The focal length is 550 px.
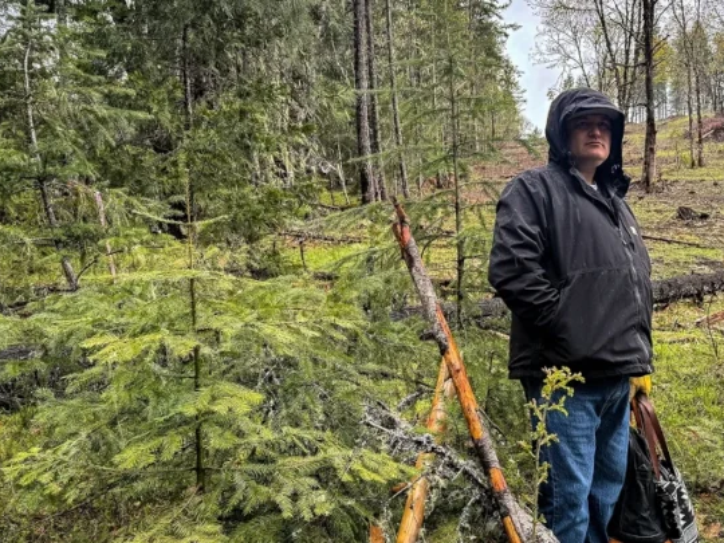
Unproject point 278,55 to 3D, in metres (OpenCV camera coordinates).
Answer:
(-1.67, -4.32, 11.03)

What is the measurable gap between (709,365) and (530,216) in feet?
15.4

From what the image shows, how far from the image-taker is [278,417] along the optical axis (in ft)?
8.14

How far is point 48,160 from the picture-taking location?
4495 millimetres

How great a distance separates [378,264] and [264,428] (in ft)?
5.48

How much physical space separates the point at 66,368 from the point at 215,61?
745cm

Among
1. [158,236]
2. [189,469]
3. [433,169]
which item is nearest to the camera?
[189,469]

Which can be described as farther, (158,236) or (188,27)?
(188,27)

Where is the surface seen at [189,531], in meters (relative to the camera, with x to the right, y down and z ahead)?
(-0.60, 0.91, 1.95)

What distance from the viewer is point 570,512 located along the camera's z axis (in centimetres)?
235

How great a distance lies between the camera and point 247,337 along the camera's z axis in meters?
2.29

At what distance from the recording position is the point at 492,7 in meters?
4.01

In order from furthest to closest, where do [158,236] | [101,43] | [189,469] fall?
1. [101,43]
2. [158,236]
3. [189,469]

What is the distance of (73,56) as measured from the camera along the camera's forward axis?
4993mm

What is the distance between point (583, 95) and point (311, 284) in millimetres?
1861

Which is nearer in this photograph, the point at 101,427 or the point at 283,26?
the point at 101,427

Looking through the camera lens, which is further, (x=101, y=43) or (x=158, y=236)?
(x=101, y=43)

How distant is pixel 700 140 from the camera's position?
89.3ft

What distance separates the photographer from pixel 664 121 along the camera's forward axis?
208 feet

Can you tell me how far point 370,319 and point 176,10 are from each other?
7.59 meters

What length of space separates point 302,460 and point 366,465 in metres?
0.27

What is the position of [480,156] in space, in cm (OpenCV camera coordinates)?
(75, -73, 346)

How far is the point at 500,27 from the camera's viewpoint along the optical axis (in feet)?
14.7
